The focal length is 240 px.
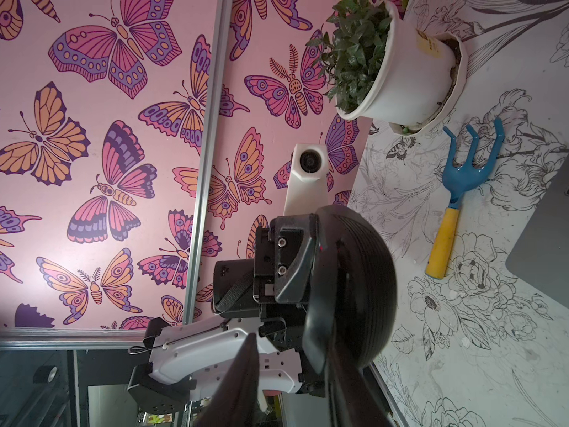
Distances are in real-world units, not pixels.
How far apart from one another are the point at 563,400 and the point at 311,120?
1.980ft

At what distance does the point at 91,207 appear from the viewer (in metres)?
0.621

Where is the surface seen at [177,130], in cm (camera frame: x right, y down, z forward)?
(-25.7, -18.8, 58.8)

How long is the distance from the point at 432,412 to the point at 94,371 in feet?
3.071

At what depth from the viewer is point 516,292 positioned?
0.270m

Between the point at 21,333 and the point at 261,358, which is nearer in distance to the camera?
the point at 261,358

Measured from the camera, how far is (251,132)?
617 millimetres

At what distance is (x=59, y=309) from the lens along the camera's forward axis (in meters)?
0.703

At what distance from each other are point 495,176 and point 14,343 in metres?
1.144

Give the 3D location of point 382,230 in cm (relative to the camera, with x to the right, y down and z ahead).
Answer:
(21.2, 3.3, 51.2)

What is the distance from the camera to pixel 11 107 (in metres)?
0.522

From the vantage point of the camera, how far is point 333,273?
0.091m

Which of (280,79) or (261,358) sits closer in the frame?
(261,358)

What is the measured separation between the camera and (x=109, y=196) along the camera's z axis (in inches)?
24.37

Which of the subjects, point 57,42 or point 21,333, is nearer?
point 57,42

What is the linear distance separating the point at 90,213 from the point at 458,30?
0.867 metres

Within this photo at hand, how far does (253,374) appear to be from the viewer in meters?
0.079
